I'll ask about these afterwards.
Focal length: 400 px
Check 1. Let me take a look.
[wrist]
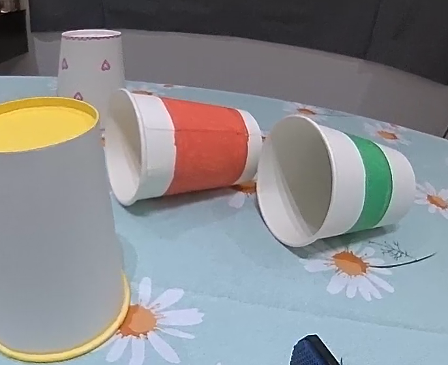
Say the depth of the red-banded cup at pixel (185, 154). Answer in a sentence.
It's about 23.1 centimeters away.
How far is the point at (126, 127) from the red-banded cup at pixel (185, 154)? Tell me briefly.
Approximately 6.0 centimeters.
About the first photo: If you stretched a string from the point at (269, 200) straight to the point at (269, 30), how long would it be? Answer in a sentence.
They're about 78.0 centimeters apart.
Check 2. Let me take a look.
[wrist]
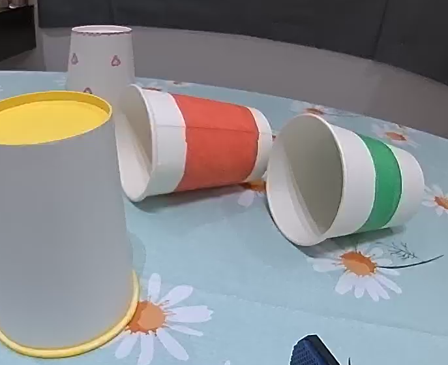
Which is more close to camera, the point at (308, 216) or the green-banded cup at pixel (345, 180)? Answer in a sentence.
The green-banded cup at pixel (345, 180) is closer.
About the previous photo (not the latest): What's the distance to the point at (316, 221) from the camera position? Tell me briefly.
Close to 26.0 centimeters.
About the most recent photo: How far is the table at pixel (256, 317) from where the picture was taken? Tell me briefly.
Close to 18.0 centimeters.
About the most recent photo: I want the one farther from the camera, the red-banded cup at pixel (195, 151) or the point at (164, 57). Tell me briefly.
The point at (164, 57), I'd say.
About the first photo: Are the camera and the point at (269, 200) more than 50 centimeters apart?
nope
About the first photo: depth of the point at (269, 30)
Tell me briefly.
Somewhere near 93.7 centimeters.
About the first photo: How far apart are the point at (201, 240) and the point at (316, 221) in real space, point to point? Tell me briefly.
Just about 8.1 centimeters.
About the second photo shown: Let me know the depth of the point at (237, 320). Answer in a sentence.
The point at (237, 320) sits about 17.6 centimeters away.
